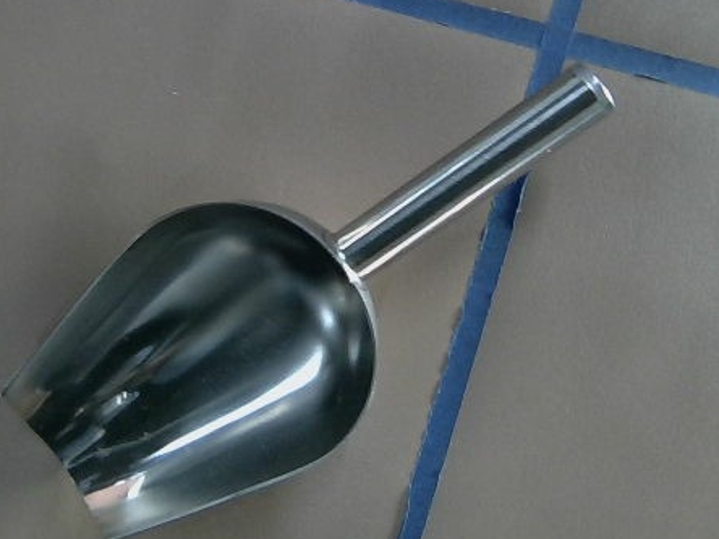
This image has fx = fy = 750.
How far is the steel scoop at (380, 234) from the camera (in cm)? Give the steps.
Physical size ~ 23.6 cm
Opposite edges: (66, 468), (593, 76)
Size in pixels = sqrt((593 - 66)**2 + (468 - 76)**2) = 657 px
Distance = focal length * physical size / size in pixels = 750 * 23.6 / 657 = 26.9 cm
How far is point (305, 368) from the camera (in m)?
0.263
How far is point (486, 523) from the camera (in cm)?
28.6
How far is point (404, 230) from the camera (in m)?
0.238
